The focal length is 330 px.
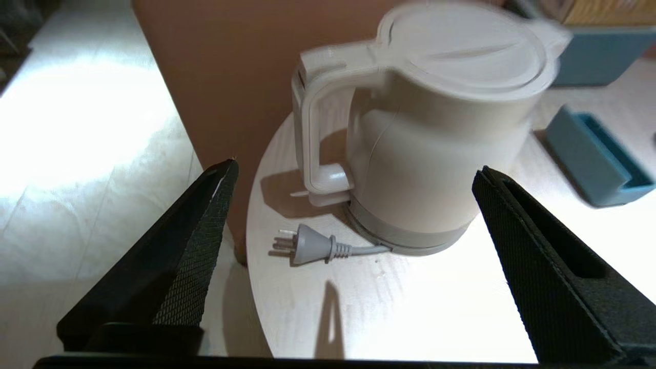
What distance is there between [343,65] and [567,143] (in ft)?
1.134

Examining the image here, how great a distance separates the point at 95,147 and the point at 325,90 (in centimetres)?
152.4

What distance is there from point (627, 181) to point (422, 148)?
0.270 m

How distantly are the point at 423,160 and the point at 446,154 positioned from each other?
17 millimetres

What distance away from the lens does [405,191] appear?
266 millimetres

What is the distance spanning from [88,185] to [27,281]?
0.378 m

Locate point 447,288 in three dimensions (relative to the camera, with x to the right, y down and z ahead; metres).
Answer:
(0.110, 0.093, 0.317)

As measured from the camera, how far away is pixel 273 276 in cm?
31.2

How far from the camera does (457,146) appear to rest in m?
0.231

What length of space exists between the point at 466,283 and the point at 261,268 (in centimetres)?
19.6

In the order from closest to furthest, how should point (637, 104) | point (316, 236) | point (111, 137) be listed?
point (316, 236)
point (637, 104)
point (111, 137)

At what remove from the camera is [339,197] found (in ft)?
1.070

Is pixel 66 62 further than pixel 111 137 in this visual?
Yes

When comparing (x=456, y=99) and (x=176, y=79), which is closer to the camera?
(x=456, y=99)

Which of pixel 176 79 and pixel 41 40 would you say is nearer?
pixel 176 79

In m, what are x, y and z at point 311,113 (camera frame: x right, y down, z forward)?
(-0.013, -0.052, 0.229)

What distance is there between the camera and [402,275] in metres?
0.322

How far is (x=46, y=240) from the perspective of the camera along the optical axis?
1132 mm

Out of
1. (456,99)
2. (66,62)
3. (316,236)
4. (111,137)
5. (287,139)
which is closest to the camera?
(456,99)

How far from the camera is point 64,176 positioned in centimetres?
129.1

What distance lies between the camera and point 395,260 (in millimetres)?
331

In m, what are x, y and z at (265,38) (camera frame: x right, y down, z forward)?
(-0.101, -0.234, 0.516)

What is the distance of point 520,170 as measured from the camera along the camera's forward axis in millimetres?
413
